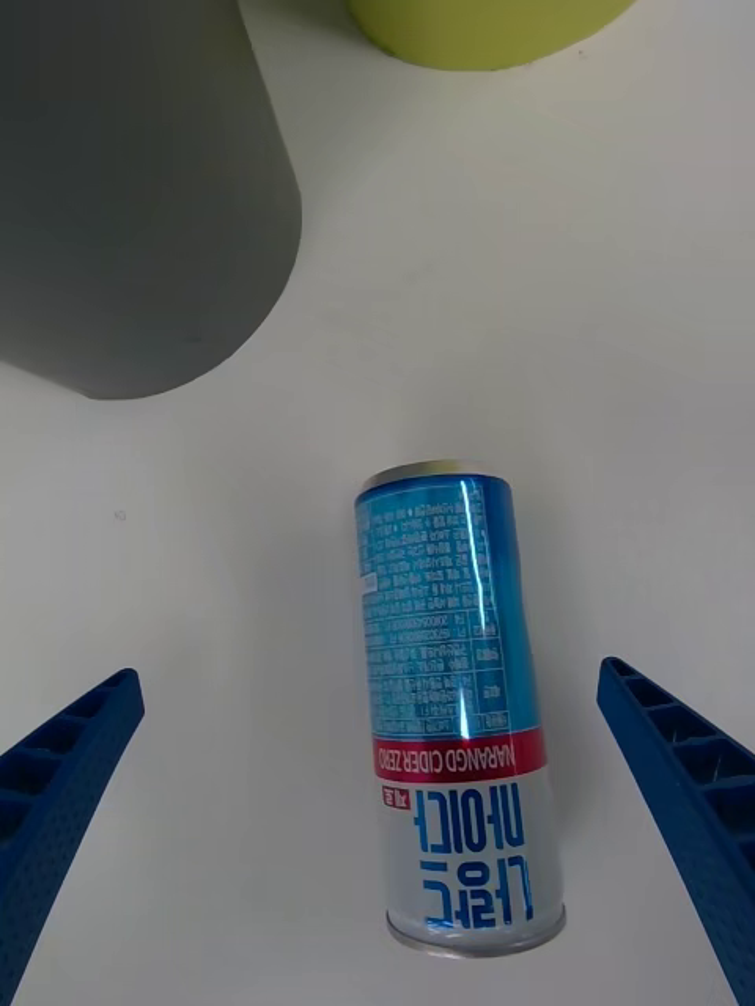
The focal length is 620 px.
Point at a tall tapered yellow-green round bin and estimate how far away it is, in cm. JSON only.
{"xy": [425, 33], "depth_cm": 26.8}
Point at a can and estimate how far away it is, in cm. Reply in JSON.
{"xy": [464, 797], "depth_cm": 16.5}
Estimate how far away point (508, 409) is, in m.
0.24
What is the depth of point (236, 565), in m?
0.25
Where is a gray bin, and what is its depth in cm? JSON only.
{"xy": [148, 197], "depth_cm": 18.4}
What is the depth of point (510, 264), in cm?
25.4
